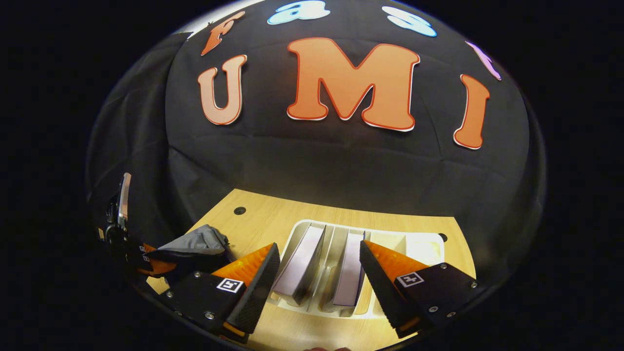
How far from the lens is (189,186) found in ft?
2.153

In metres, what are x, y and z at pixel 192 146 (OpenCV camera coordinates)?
(-0.587, -0.187, 0.581)

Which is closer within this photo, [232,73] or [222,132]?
[232,73]

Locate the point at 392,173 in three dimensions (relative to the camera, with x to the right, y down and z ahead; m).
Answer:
(0.249, -0.022, 0.451)

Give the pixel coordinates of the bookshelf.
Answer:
(312,302)

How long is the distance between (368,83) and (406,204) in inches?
19.36

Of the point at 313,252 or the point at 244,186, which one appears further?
the point at 244,186

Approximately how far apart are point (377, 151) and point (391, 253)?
1.209 feet

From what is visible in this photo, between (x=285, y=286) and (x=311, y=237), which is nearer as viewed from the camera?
(x=285, y=286)

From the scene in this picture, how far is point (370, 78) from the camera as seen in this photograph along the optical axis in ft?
0.953

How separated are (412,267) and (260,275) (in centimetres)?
10.6

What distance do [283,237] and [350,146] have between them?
1.253ft

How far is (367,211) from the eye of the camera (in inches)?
23.13

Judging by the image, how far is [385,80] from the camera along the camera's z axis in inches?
11.14

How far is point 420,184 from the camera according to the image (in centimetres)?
44.3

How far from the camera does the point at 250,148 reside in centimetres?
53.1

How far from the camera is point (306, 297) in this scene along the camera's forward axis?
27.6 cm

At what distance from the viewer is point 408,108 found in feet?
1.018
